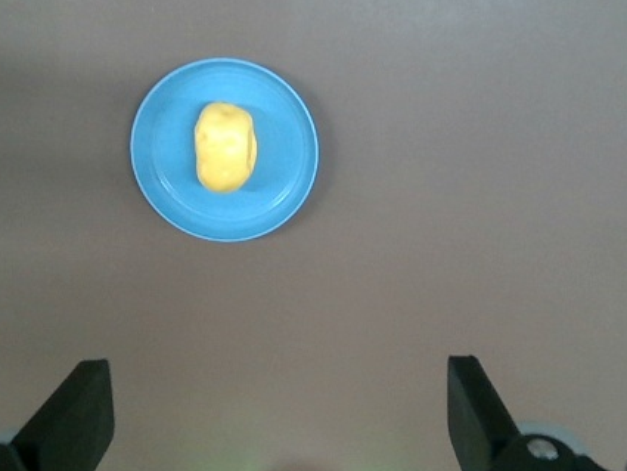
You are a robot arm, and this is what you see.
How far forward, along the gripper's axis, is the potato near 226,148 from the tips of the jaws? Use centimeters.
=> 41.4
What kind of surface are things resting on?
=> A plain, smooth greyish-brown surface
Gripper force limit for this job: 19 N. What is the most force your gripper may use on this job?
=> My gripper may use at most 19 N on this job.
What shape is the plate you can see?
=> Round
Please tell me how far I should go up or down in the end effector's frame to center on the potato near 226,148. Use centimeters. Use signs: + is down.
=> -2.3
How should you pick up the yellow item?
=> Gently, gripping across its narrower sides
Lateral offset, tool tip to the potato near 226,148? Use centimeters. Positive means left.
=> 7.7
